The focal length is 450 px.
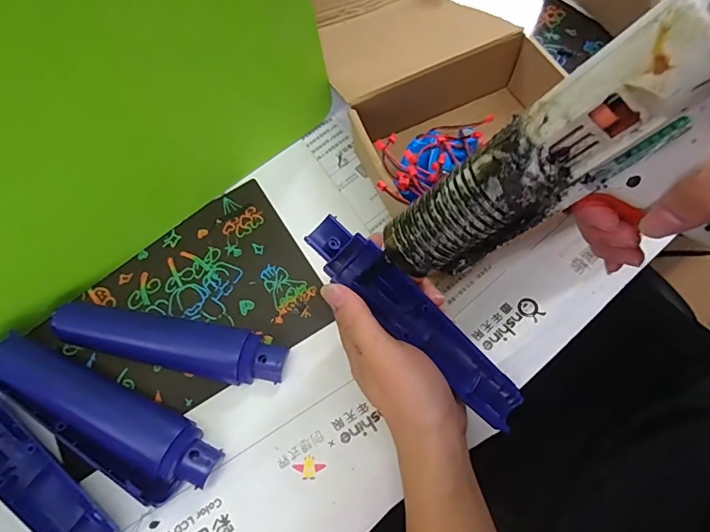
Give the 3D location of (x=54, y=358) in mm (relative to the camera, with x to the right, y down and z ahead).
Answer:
(-207, 64, 311)

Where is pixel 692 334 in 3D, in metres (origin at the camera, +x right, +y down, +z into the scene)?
(0.343, 0.069, 0.457)

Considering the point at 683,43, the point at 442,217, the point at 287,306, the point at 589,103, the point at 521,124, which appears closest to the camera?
the point at 683,43

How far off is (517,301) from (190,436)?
24.8 cm

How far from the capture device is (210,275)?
1.159 ft

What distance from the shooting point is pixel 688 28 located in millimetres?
153

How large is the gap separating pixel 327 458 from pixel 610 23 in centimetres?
45.1

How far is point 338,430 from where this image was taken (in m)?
0.305

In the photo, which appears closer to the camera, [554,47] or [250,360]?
[250,360]

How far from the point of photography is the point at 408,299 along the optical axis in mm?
289

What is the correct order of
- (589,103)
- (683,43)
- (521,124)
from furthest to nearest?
(521,124), (589,103), (683,43)

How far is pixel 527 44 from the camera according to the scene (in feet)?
1.204

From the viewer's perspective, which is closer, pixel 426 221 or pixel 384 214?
pixel 426 221

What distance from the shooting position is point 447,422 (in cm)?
25.4

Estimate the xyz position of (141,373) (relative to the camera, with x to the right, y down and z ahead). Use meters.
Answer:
(-0.156, 0.078, 0.329)

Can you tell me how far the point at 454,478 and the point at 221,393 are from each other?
0.166 meters

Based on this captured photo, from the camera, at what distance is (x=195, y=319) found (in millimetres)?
339

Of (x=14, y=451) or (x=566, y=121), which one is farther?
(x=14, y=451)

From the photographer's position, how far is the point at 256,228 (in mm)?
367

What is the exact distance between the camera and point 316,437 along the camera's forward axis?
0.995 ft

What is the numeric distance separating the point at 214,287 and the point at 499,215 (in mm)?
227

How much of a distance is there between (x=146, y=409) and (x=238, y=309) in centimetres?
9.1

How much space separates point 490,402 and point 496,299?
0.081 meters
